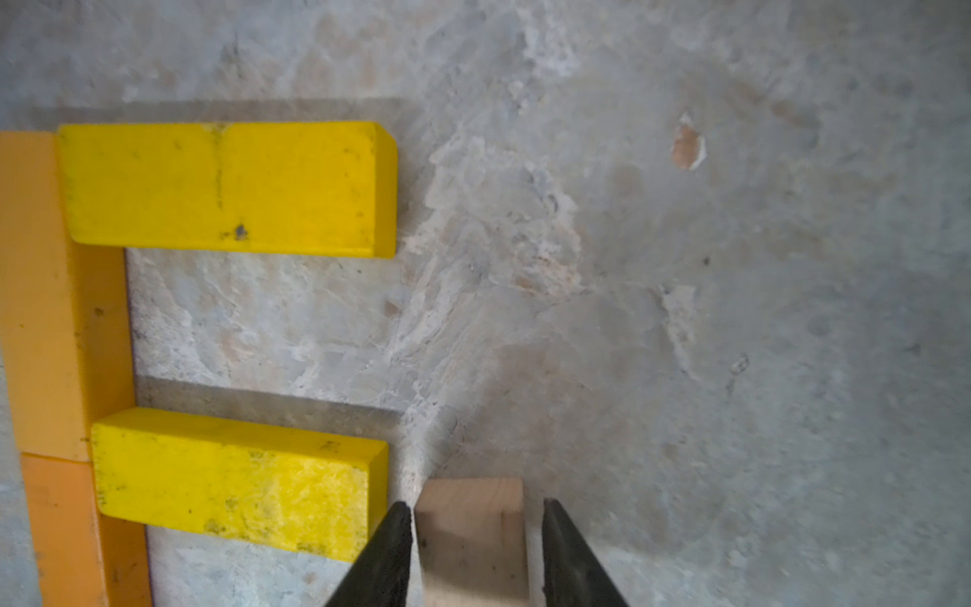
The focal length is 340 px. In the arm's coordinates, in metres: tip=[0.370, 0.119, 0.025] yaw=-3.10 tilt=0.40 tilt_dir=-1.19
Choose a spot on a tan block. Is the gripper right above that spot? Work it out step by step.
Tan block: at (473, 535)
Going straight down, the gripper lands at: (472, 516)
Offset right in the picture: about 0.001 m
Offset up in the picture: about 0.002 m
Picture right, in the arm's axes = (cos(yaw), sin(yaw)) = (cos(-3.10), sin(-3.10)) = (-0.999, -0.042)
Picture up, in the arm's axes = (-sin(yaw), cos(yaw)) = (0.042, -0.999)
Move = offset right * picture right + offset up * picture up = 0.001 * (-0.999, -0.042) + 0.002 * (0.042, -0.999) = (-0.001, -0.002) m
New position = tip + move = (0.370, 0.119) + (-0.001, -0.002) = (0.369, 0.117) m
Distance to move = sqrt((-0.001)^2 + (-0.002)^2) = 0.002 m
Lined up (within 0.02 m)? 0.002 < 0.02, so yes
